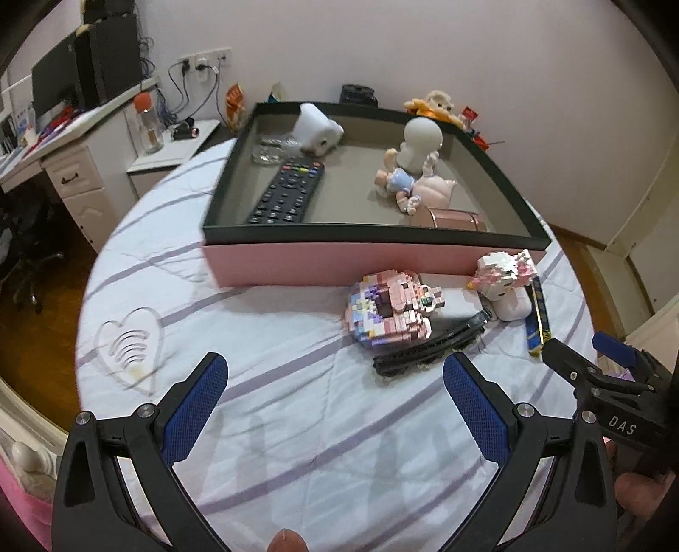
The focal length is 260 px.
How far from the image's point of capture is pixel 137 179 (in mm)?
759

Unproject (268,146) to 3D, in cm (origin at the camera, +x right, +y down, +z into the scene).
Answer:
(-7.5, -15.5, 27.1)

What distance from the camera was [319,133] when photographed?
255 millimetres

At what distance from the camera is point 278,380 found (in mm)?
148

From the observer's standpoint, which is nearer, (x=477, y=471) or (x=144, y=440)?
(x=144, y=440)

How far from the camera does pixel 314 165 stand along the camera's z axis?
255 millimetres

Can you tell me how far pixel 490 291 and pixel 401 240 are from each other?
0.273 feet

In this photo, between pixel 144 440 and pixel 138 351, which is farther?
pixel 138 351

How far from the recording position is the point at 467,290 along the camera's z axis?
0.181 metres

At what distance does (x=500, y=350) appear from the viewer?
17.3 centimetres

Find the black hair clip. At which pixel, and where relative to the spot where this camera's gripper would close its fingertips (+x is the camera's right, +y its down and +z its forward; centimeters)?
(429,346), offset (6.3, 0.9, 2.7)

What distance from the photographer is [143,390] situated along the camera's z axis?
0.127 meters

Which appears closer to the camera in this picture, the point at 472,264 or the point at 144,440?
the point at 144,440

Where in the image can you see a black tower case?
(113,71)

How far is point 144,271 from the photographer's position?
0.578ft

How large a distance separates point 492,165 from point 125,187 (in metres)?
1.132

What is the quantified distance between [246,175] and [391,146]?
201 millimetres

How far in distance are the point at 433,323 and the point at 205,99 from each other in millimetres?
1238

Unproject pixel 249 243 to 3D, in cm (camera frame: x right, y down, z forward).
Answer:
(-4.9, -2.1, 15.0)

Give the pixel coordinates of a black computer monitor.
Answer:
(51,91)
